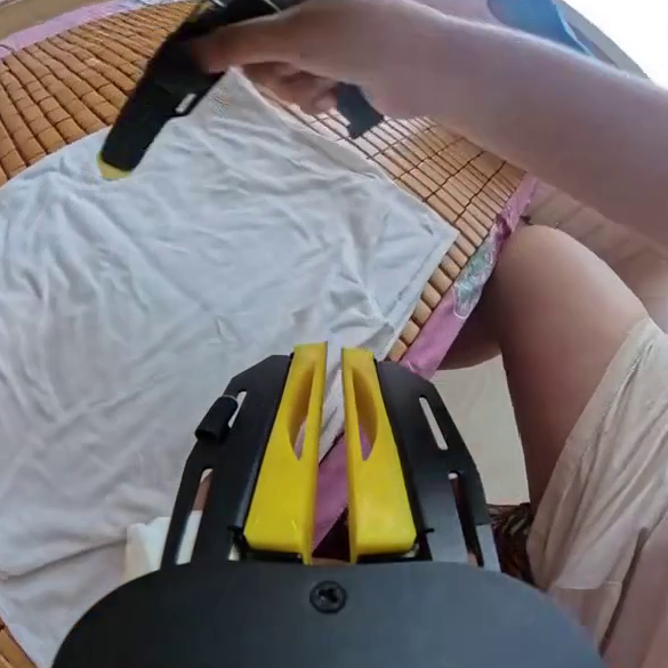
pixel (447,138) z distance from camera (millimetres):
441
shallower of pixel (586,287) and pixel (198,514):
pixel (198,514)
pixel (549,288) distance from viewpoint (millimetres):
320
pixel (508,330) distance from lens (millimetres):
365
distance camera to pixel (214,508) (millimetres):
63
